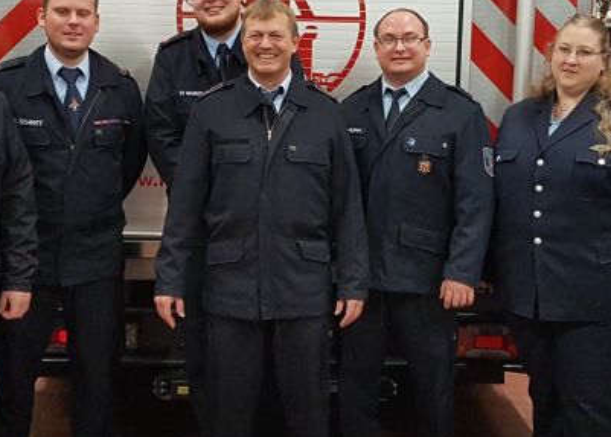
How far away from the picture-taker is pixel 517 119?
3337mm

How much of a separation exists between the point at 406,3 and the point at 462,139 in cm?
67

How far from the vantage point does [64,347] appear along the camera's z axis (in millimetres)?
3884

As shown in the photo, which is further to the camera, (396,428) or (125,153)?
(396,428)

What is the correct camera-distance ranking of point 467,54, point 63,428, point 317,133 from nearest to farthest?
1. point 317,133
2. point 467,54
3. point 63,428

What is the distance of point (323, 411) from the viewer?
3.31 meters

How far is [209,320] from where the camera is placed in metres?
3.27

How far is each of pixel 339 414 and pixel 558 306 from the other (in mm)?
869

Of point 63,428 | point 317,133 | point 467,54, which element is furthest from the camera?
point 63,428

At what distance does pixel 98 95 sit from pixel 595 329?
176 cm

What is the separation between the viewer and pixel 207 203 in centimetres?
323

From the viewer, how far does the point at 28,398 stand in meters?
3.49

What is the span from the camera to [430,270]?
3341 millimetres

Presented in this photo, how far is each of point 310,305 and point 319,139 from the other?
51 cm

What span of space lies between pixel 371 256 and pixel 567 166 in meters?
0.69

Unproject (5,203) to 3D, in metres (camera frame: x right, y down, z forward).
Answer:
(-0.92, -0.05, 3.10)

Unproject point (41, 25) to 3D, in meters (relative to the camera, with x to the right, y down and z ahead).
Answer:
(-0.92, -0.68, 3.53)

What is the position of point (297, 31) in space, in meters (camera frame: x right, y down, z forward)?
(-0.03, -0.62, 3.41)

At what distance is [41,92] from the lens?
3.34m

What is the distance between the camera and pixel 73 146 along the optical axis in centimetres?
337

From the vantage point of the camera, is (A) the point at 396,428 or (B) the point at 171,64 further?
(A) the point at 396,428

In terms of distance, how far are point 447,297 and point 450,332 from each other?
0.61 ft

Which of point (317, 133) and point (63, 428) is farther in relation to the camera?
point (63, 428)
